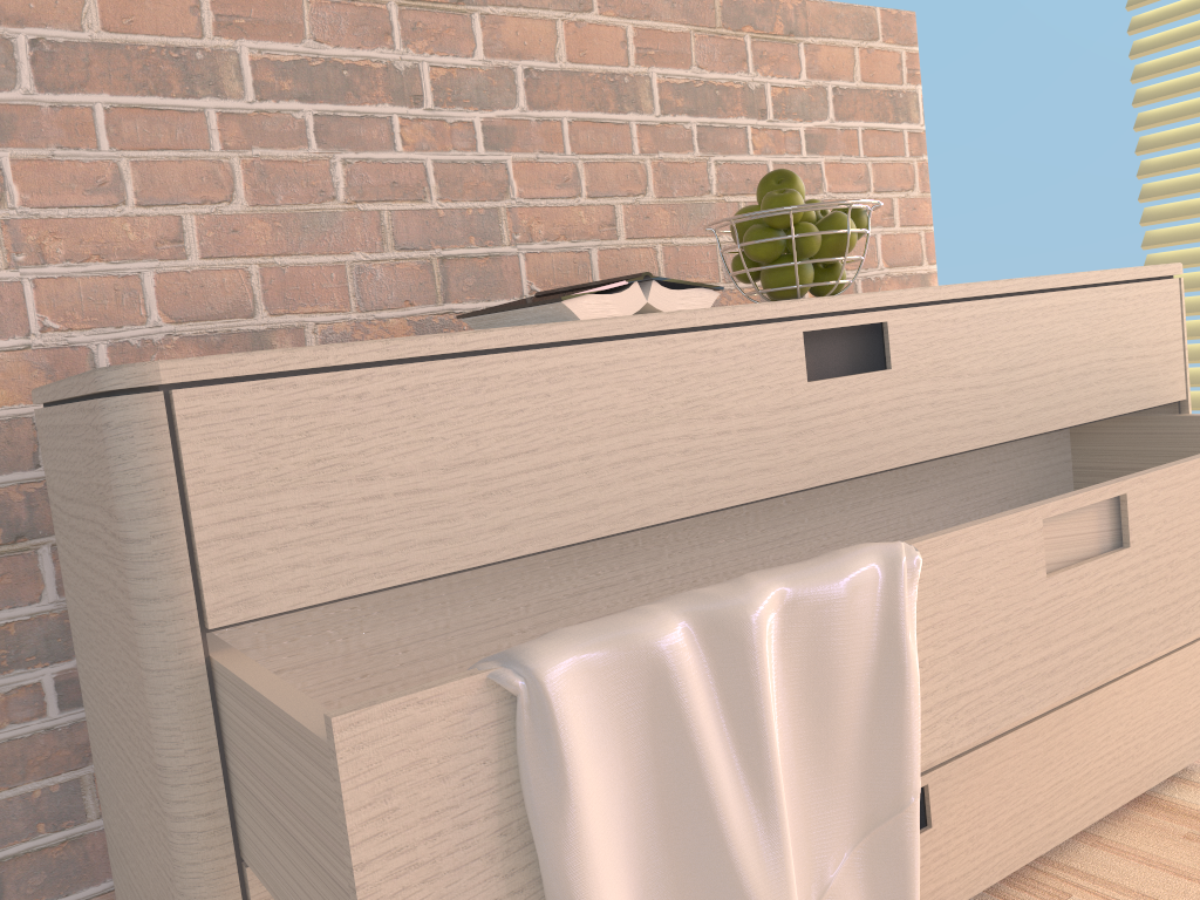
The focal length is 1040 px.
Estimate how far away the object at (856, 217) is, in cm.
118.7
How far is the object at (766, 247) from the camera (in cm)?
115.1
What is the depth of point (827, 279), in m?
1.175
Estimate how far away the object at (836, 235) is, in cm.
115.6
